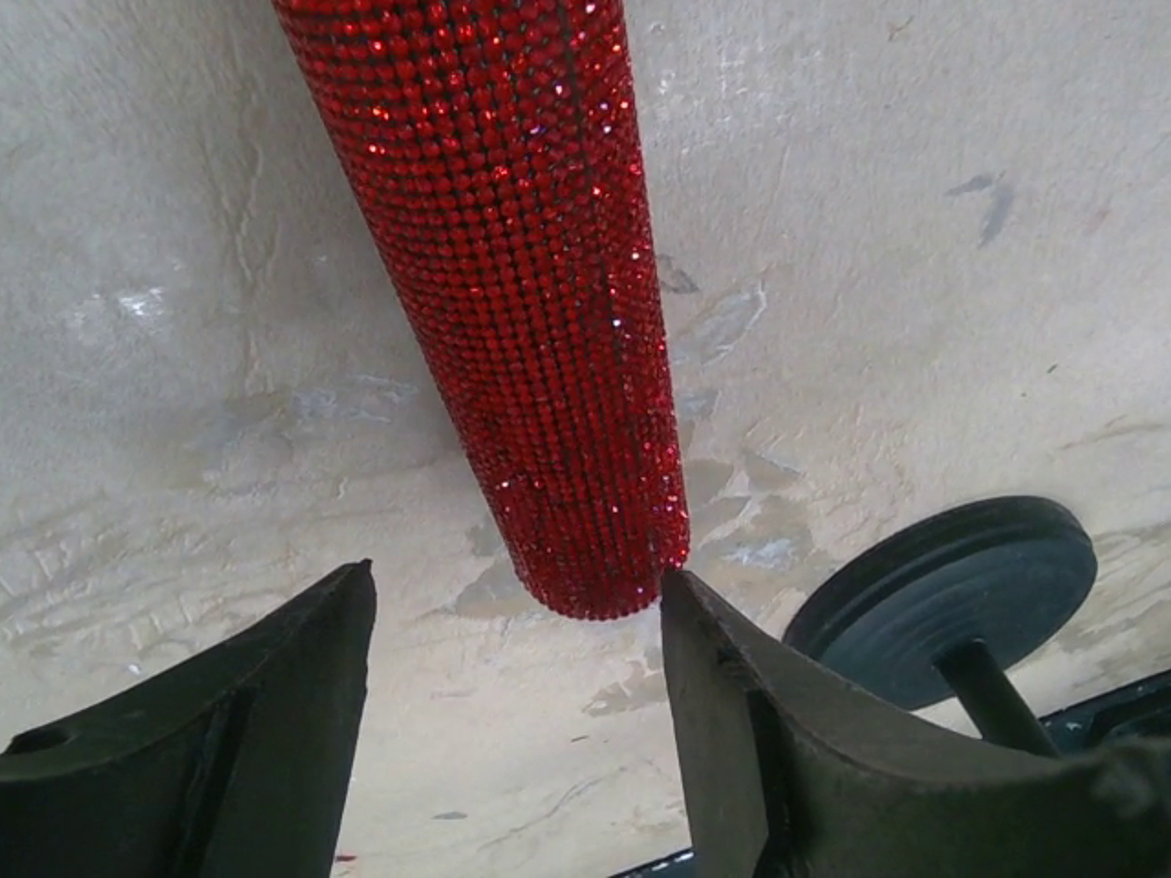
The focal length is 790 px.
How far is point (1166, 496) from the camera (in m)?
0.27
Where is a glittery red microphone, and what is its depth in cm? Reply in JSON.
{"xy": [474, 90], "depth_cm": 8.9}
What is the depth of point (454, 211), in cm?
9.8
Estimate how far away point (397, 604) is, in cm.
20.2
